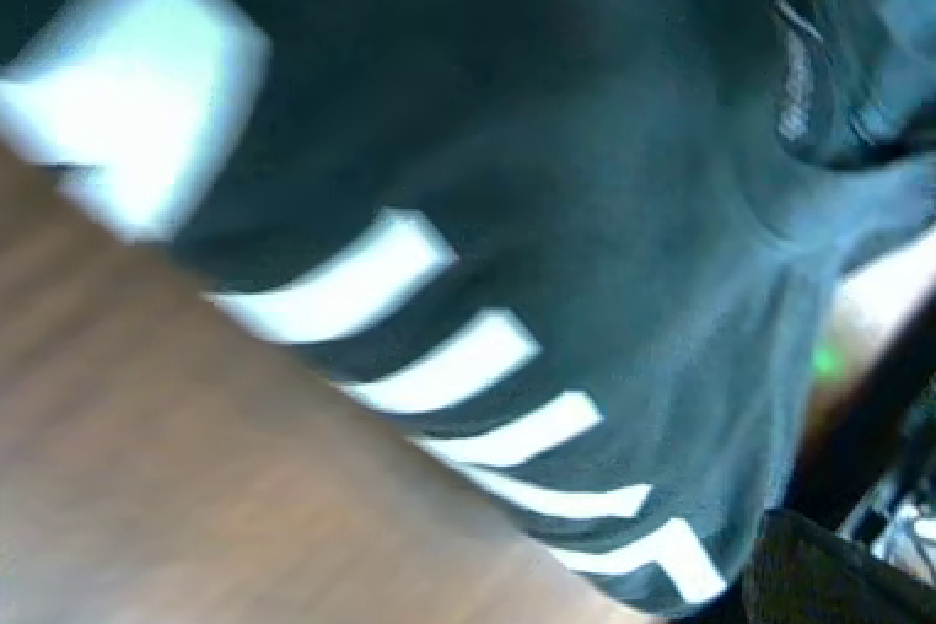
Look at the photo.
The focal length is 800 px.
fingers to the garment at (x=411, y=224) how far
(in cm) 5.0 cm.
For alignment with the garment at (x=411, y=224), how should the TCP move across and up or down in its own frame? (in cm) 0.6 cm to the right / 2.5 cm up.
